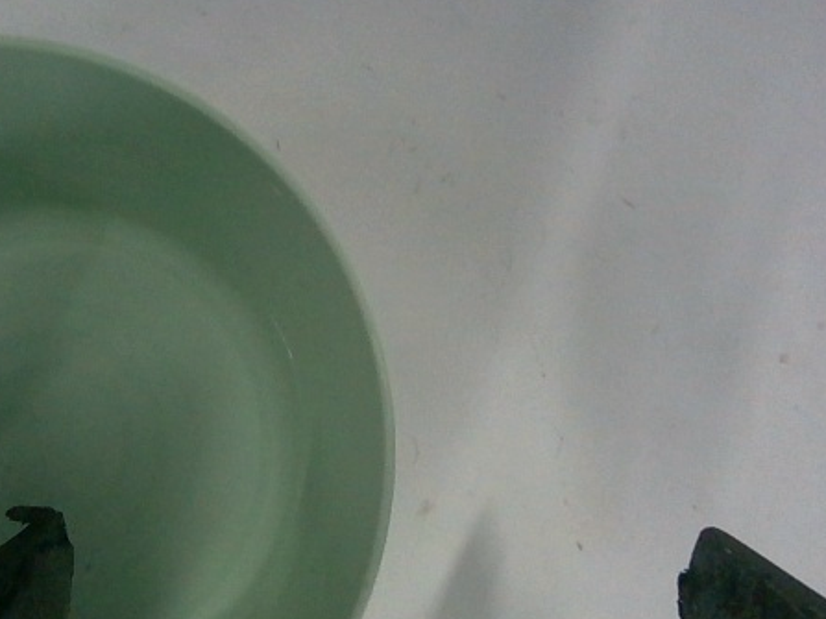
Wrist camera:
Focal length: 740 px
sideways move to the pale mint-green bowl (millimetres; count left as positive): 67
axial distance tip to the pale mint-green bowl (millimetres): 54
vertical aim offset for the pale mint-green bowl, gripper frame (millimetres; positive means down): -16
